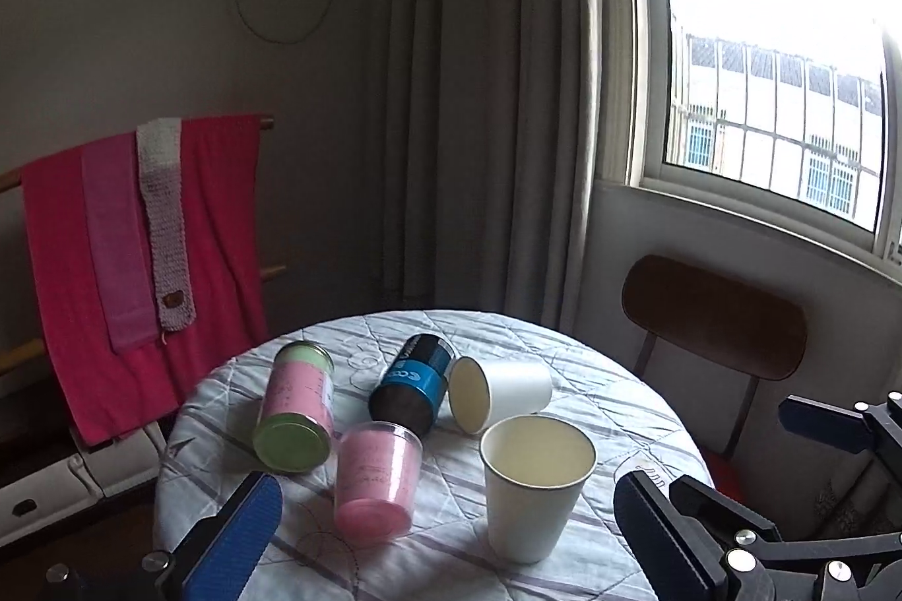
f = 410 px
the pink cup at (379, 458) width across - 2.2 in.
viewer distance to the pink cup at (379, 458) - 10.8 in.
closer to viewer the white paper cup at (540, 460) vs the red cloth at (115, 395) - The white paper cup.
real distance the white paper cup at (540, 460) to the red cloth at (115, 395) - 44.7 in.
